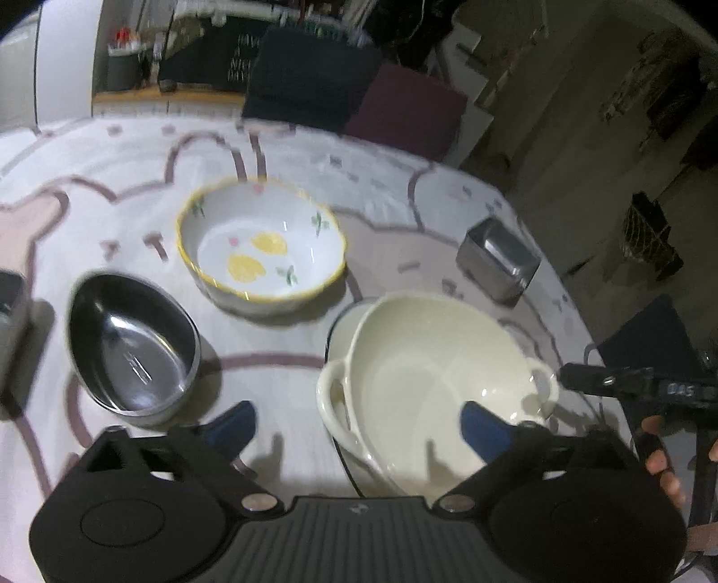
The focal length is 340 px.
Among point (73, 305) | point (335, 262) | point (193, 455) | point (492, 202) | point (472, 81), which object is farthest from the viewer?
point (472, 81)

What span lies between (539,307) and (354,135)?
158.7 centimetres

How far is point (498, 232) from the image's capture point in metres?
0.458

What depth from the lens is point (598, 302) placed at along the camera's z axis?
1.912 metres

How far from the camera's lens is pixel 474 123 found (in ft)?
6.250

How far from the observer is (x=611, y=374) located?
18.0 cm

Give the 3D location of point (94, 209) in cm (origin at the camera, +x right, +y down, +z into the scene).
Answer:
(-27.2, -12.0, 24.7)

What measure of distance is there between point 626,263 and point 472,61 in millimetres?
1642

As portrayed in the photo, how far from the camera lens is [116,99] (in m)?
1.146

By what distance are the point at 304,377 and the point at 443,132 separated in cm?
206.1

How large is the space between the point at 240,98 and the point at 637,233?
2277 millimetres

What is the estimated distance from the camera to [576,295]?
208.8cm

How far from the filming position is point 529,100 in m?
2.035

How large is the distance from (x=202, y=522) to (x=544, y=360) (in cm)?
42.9

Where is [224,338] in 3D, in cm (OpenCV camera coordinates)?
(-10.3, 0.9, 24.3)

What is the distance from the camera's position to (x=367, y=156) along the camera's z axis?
493 millimetres

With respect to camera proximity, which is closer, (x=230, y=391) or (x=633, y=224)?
(x=230, y=391)

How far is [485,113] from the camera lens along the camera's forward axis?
6.045ft

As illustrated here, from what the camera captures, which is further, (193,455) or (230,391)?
(230,391)

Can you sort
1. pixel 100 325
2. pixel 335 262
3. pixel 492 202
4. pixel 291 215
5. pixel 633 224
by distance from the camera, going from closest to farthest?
pixel 100 325, pixel 335 262, pixel 291 215, pixel 492 202, pixel 633 224

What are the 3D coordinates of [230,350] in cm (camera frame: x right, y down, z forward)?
(-9.7, 1.8, 24.0)

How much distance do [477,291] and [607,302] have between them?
6.970ft

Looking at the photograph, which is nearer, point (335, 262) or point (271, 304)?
point (271, 304)
